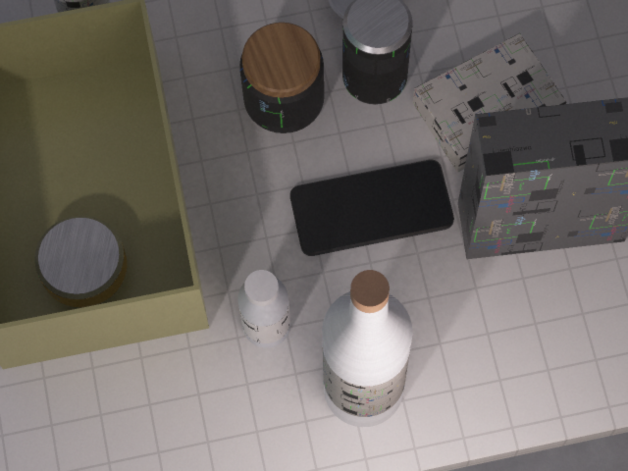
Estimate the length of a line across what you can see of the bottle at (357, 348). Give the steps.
Real size ≈ 7.2 cm
Endpoints: (323, 348), (409, 348)
Apparent size = 409 - 323 = 86 px
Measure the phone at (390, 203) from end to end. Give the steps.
Real size ≈ 15.2 cm
Endpoints: (296, 222), (447, 192)
Apparent size = sqrt((447 - 296)^2 + (222 - 192)^2) = 154 px
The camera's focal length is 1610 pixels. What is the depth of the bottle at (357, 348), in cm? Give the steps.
Distance = focal length * real size / apparent size = 1610 * 7.2 / 86 = 134.8 cm
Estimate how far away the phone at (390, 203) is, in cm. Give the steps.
Distance = focal length * real size / apparent size = 1610 * 15.2 / 154 = 158.9 cm
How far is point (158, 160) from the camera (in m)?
1.61
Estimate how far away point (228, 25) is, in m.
1.66
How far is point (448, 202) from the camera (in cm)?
158.2
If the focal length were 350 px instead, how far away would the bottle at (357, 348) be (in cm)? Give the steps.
Distance = focal length * real size / apparent size = 350 * 7.2 / 86 = 29.3 cm
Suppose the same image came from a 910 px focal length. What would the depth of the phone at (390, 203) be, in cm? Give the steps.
Distance = focal length * real size / apparent size = 910 * 15.2 / 154 = 89.8 cm
